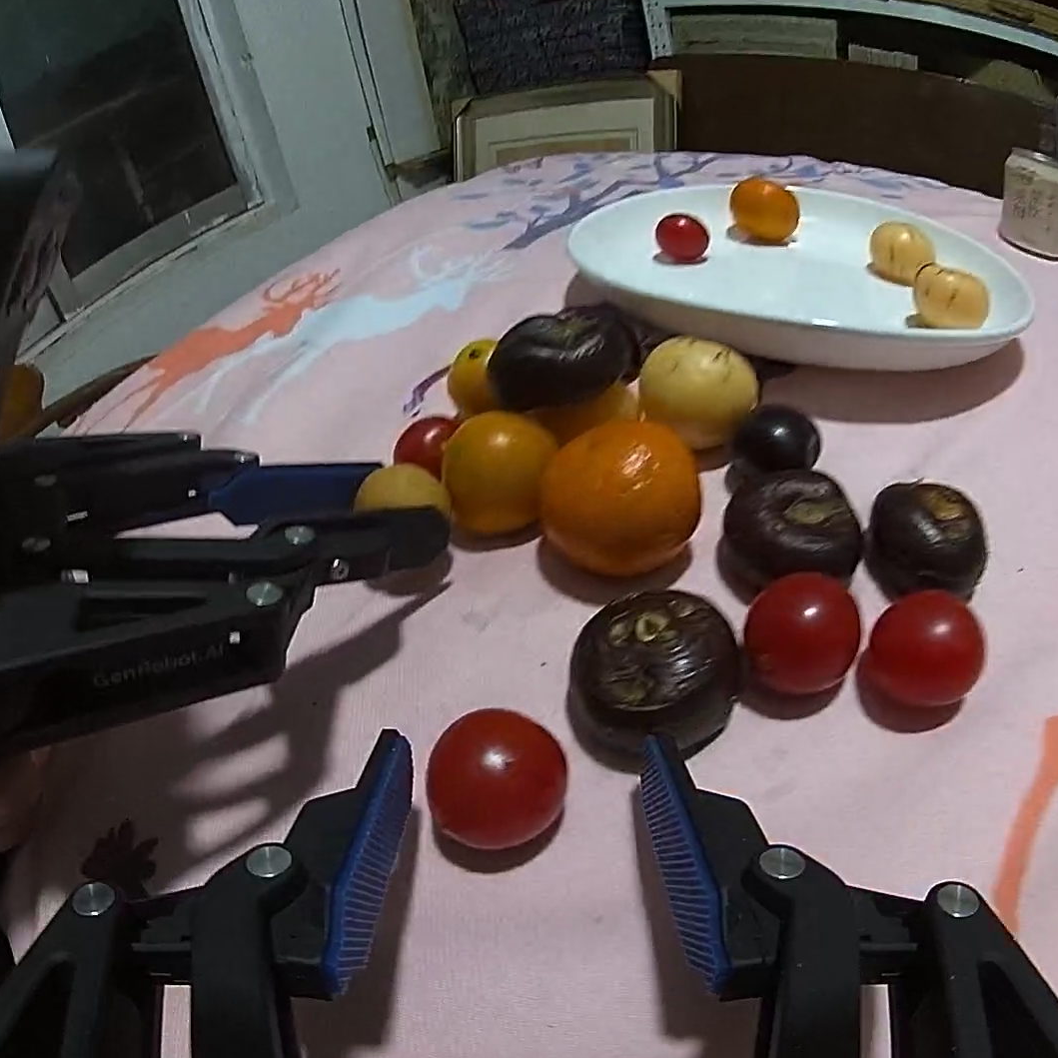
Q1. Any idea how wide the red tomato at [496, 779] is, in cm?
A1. Something like 3.0 centimetres.

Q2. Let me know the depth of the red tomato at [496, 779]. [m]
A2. 0.118 metres or so.

